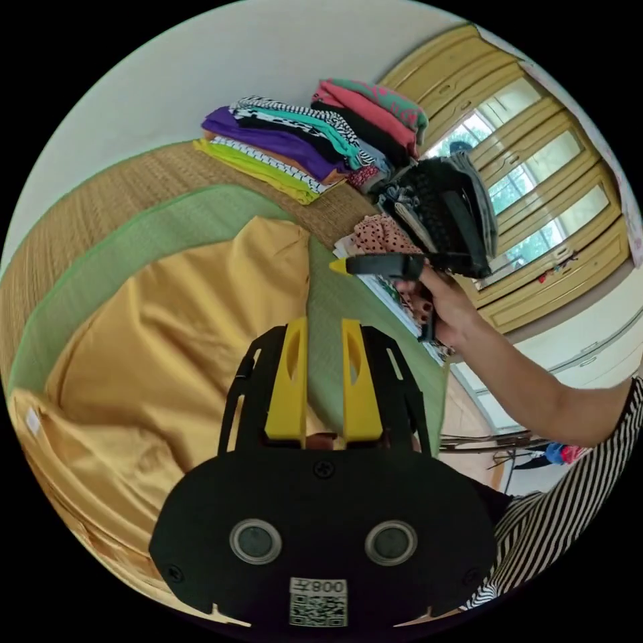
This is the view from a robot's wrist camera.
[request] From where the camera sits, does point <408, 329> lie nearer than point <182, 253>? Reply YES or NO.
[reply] NO
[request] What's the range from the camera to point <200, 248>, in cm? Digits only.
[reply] 18.7
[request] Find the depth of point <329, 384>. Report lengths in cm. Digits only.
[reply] 21.7
